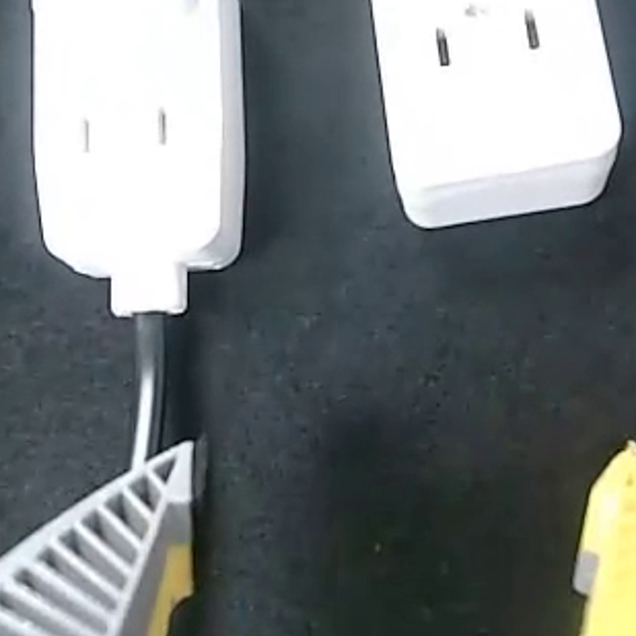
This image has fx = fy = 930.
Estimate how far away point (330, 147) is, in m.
0.15
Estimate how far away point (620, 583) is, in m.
0.10
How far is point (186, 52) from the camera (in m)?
0.14
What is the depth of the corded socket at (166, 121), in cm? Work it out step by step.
Physical span ≈ 3.1 cm
Edge pixels: (36, 121), (241, 121)
Apparent span = 241 − 36 = 205 px
Distance = focal length × physical span / apparent span = 930 × 3.1 / 205 = 14.1 cm
